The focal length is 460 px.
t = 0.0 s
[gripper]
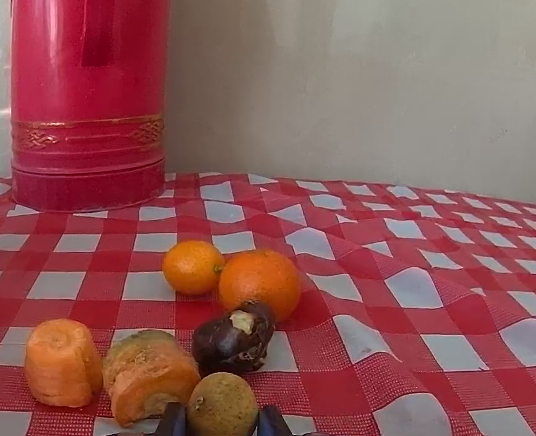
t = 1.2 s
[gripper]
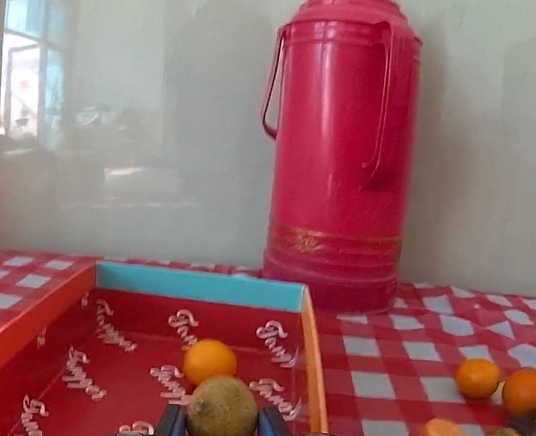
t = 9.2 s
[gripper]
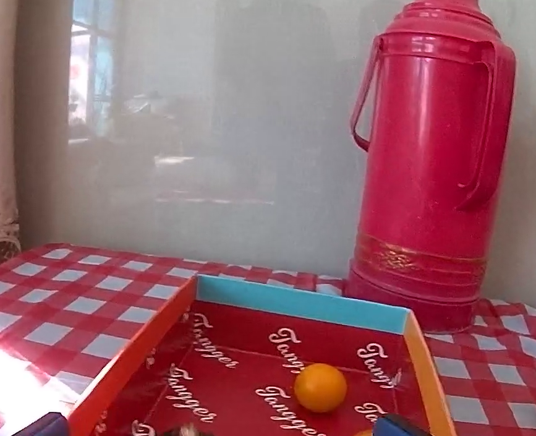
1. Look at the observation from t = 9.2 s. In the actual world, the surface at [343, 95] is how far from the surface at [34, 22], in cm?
In the real scene, the surface at [343, 95] and the surface at [34, 22] are separated by 45.4 centimetres, point to point.
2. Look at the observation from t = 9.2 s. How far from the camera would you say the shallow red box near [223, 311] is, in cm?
Along the camera's viewing axis, the shallow red box near [223, 311] is 34.9 centimetres out.
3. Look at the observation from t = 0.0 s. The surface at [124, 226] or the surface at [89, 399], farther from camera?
In terms of distance to the camera, between the surface at [124, 226] and the surface at [89, 399] the larger belongs to the surface at [124, 226].
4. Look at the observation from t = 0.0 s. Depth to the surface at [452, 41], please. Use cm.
The surface at [452, 41] appears at a camera distance of 54.6 centimetres.
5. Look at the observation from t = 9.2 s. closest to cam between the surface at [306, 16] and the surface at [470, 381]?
When the surface at [306, 16] and the surface at [470, 381] are compared by distance to the camera, the closer is the surface at [470, 381].
